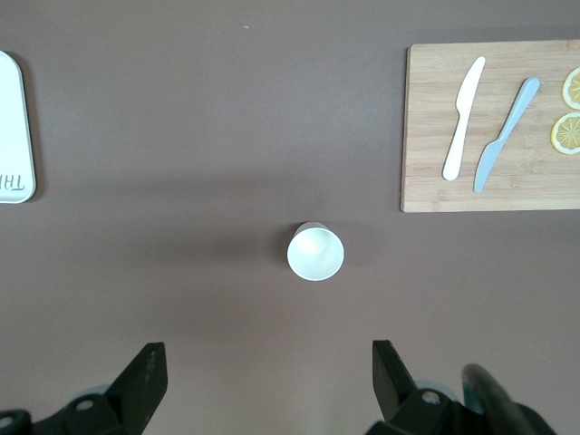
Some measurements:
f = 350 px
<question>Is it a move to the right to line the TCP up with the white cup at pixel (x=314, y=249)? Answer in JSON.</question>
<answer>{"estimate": true}</answer>
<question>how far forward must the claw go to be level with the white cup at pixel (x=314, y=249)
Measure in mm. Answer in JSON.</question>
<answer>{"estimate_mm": 385}</answer>
